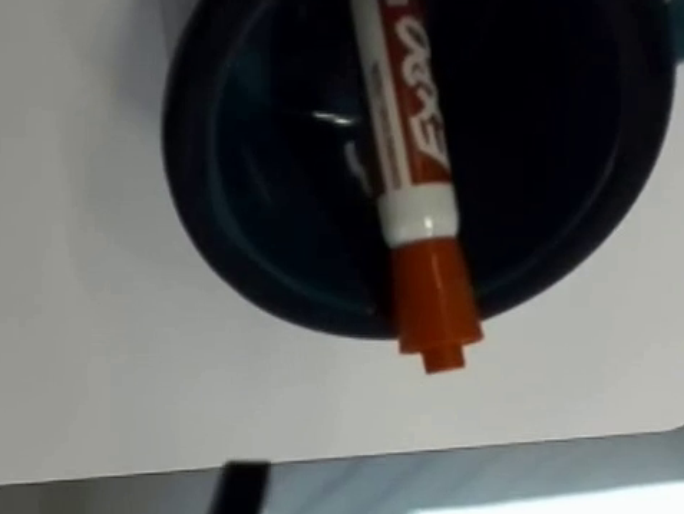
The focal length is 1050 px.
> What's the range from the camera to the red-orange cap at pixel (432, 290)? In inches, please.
~8.5 inches
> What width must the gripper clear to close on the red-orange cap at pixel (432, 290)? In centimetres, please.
~1.7 centimetres
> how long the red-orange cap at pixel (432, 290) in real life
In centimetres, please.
~2.7 centimetres
